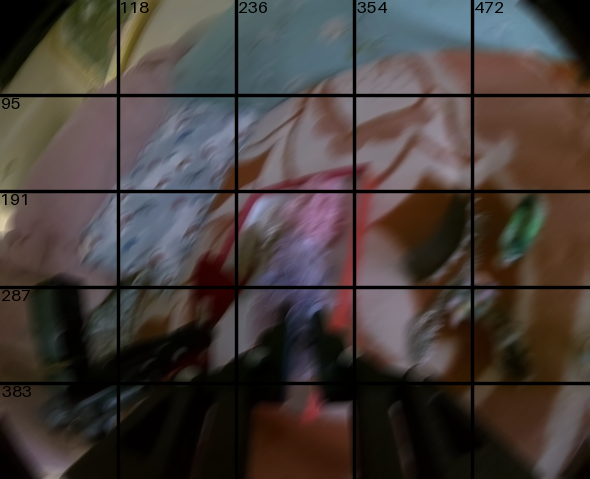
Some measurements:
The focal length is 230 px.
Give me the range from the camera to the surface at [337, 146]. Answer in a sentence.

It's roughly 35.0 centimeters from the lens.

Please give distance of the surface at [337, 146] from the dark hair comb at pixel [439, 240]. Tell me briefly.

approx 23.9 centimeters

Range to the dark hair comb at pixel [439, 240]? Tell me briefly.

Depth: 19.7 centimeters.

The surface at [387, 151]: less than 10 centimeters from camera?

no

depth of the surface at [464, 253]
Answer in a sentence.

That's 17.9 centimeters.

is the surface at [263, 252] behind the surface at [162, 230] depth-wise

no

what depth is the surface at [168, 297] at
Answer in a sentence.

The surface at [168, 297] sits about 43.5 centimeters away.

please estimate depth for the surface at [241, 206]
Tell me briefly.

Maybe 44.2 centimeters.

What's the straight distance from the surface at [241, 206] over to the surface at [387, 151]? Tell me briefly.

Somewhere around 29.1 centimeters.

